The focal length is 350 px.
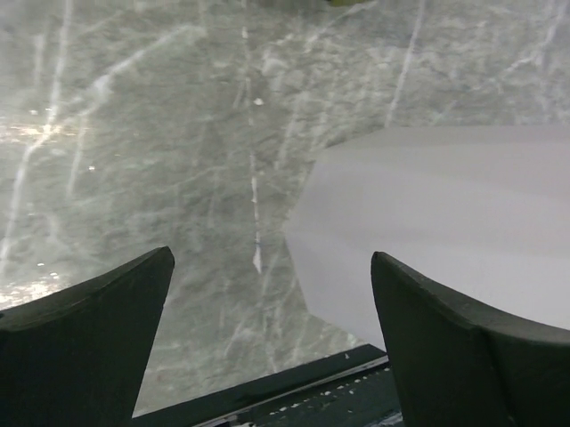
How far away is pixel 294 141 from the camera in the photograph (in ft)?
1.050

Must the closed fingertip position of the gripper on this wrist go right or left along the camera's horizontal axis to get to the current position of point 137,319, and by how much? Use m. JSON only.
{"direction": "left", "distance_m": 0.043}

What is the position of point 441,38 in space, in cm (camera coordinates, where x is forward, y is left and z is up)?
(38.4, -17.6, 19.8)

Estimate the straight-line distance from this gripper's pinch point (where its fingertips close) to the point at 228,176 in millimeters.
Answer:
161

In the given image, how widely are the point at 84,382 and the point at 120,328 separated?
0.065ft

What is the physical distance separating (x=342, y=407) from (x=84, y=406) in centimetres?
35.1

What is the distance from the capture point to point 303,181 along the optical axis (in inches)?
12.91

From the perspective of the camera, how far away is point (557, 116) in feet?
1.623

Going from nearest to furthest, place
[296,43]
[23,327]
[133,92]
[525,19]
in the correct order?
1. [23,327]
2. [133,92]
3. [296,43]
4. [525,19]

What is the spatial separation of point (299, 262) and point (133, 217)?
0.506ft

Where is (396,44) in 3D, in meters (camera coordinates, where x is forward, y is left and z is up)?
(0.359, -0.117, 0.177)

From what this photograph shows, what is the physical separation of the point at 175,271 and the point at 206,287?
3.0 centimetres

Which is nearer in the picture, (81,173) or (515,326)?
(515,326)

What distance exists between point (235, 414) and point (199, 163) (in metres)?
0.235

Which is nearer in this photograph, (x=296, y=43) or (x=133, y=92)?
(x=133, y=92)

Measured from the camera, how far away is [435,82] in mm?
387

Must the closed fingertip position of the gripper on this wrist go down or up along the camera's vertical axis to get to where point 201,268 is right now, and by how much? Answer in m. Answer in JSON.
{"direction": "down", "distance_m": 0.027}

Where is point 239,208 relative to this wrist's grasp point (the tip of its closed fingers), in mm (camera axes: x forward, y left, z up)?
(155, 33, 24)

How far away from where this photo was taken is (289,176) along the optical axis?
0.321 metres

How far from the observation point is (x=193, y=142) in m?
0.281

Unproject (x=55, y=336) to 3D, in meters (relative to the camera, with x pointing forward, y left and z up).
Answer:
(0.075, 0.049, -0.026)

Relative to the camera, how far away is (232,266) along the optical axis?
30.7 centimetres

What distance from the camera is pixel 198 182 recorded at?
0.287m

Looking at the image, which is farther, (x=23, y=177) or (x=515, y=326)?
(x=23, y=177)

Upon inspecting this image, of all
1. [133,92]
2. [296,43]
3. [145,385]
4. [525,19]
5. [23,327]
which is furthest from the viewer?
[525,19]

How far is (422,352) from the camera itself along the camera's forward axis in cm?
9.3

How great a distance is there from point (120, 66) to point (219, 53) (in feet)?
0.252
